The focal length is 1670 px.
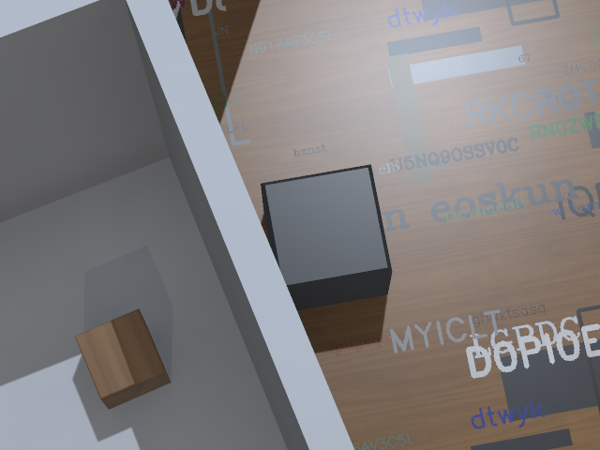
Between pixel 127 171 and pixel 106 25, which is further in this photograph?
pixel 127 171

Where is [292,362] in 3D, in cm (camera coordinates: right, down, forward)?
(-0.2, 3.9, 47.1)

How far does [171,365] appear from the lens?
64.0cm

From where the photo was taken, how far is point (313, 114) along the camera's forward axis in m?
0.67

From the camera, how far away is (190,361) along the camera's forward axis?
0.64 m

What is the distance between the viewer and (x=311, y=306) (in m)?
0.64

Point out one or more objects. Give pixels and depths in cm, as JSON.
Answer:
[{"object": "cube", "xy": [328, 236], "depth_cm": 61.3}]

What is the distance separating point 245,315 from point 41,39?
0.11m

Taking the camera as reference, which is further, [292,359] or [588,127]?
[588,127]

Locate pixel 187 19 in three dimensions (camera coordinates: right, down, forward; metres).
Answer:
(-0.046, -0.084, 0.680)

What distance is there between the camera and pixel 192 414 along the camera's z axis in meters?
0.64

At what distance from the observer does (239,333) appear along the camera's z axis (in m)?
0.64

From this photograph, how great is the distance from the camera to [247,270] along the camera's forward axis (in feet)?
1.57

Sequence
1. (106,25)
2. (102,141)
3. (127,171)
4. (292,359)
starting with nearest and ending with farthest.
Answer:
1. (292,359)
2. (106,25)
3. (102,141)
4. (127,171)

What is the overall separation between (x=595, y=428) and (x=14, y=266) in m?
0.23

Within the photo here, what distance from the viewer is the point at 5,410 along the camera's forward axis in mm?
636

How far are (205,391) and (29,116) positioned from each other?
0.14 metres

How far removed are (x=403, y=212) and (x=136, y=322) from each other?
4.58 inches
